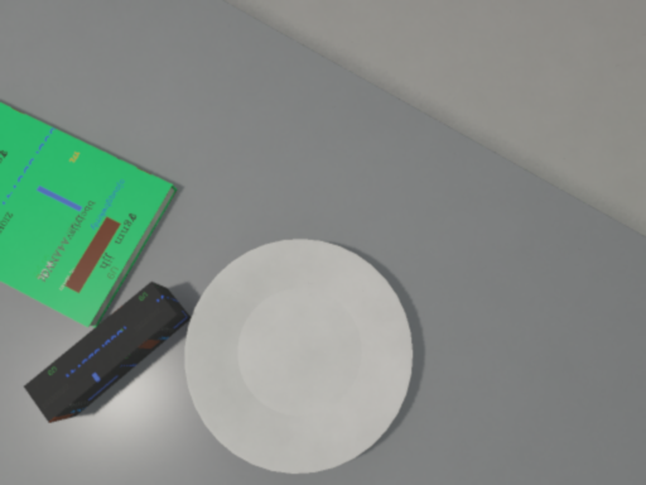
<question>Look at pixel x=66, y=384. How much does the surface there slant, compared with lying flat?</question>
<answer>Roughly 0 deg.</answer>
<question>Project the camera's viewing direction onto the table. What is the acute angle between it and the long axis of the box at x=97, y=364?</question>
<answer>Roughly 52 deg.</answer>
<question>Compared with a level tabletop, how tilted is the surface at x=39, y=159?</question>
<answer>Roughly 0 deg.</answer>
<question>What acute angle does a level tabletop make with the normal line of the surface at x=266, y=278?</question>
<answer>Roughly 64 deg.</answer>
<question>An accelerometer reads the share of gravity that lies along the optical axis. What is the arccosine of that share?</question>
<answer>Roughly 13 deg.</answer>
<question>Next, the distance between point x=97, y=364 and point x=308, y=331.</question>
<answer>Roughly 18.5 centimetres.</answer>
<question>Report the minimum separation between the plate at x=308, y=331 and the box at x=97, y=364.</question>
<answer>Roughly 0.7 centimetres.</answer>
